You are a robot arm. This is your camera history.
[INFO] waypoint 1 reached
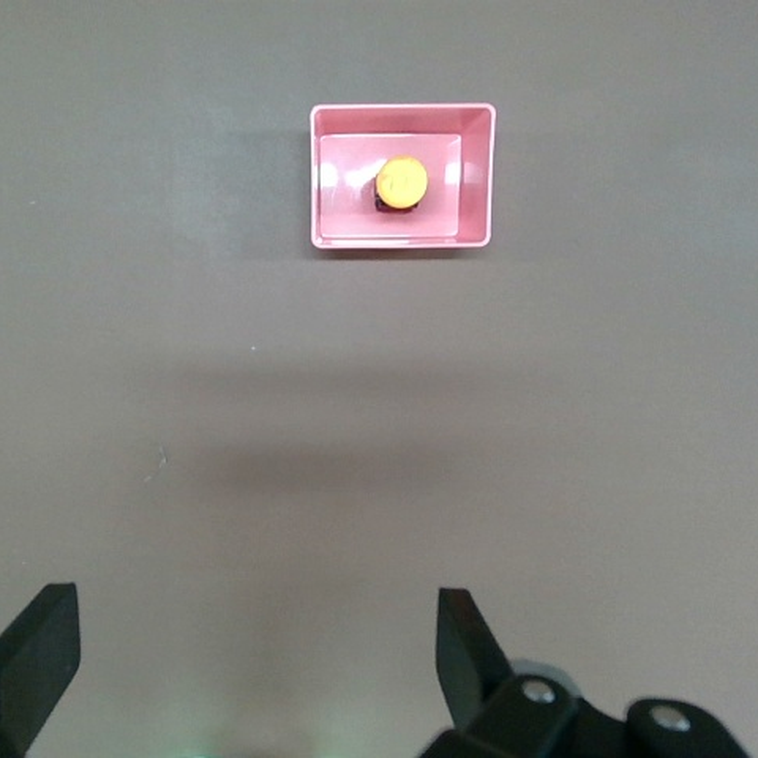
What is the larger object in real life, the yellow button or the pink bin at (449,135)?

the pink bin

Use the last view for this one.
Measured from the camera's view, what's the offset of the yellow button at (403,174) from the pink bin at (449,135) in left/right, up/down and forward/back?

5.0 centimeters left, then 5.6 centimeters down, then 6.1 centimeters back

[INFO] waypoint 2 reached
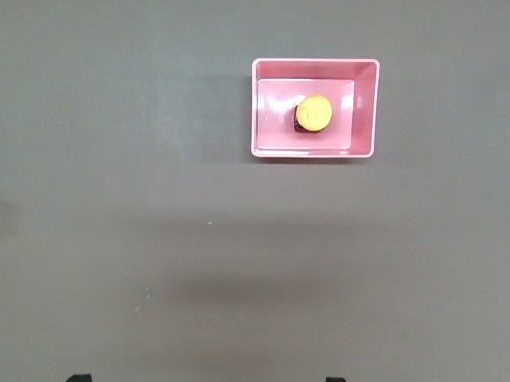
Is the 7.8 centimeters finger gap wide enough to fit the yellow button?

yes

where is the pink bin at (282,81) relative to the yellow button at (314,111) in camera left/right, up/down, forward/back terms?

2.9 centimeters left, then 6.0 centimeters up, then 6.1 centimeters forward

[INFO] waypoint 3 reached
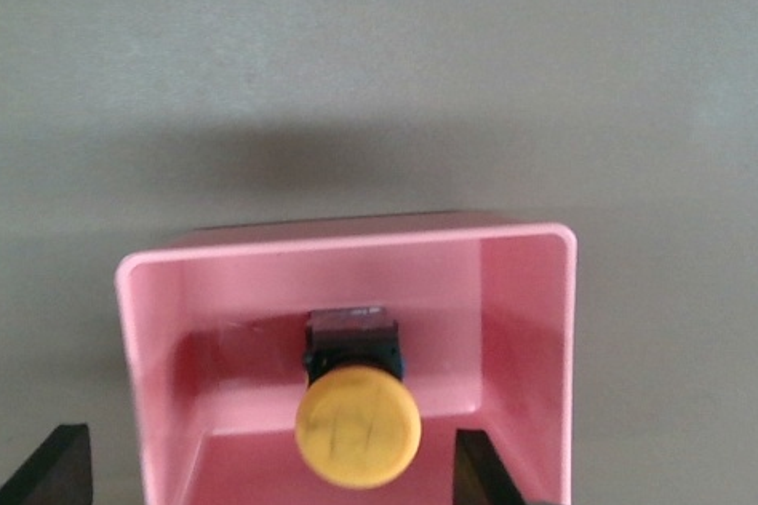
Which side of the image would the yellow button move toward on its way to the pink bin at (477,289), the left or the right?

right

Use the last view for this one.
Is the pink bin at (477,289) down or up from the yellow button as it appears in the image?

up

